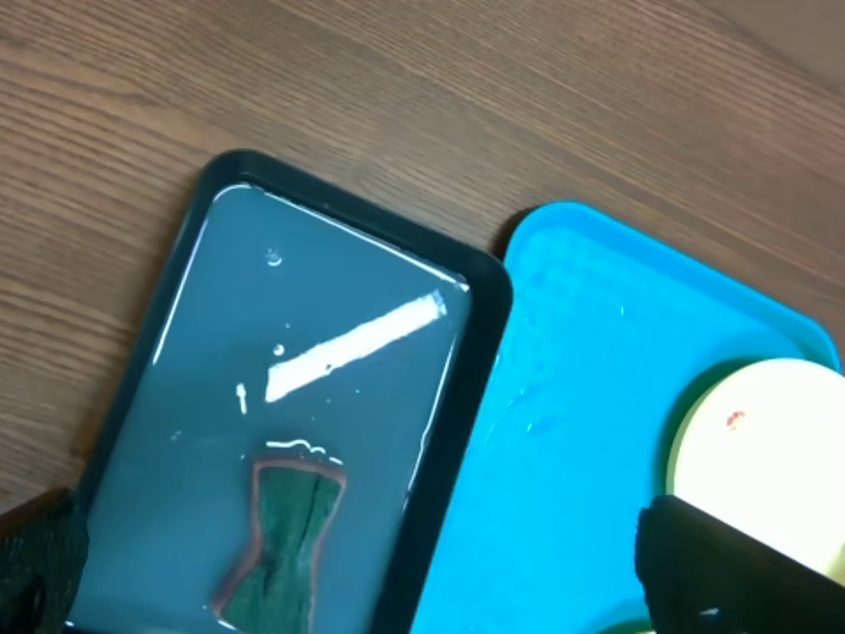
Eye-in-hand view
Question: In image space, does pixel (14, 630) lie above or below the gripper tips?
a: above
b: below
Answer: b

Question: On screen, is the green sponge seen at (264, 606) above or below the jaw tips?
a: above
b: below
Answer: b

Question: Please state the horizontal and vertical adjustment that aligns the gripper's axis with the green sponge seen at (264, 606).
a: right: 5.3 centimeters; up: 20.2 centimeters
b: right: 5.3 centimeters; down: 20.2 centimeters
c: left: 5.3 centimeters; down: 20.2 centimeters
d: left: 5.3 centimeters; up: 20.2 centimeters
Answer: c

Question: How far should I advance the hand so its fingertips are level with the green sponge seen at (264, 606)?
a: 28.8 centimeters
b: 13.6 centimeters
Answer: b

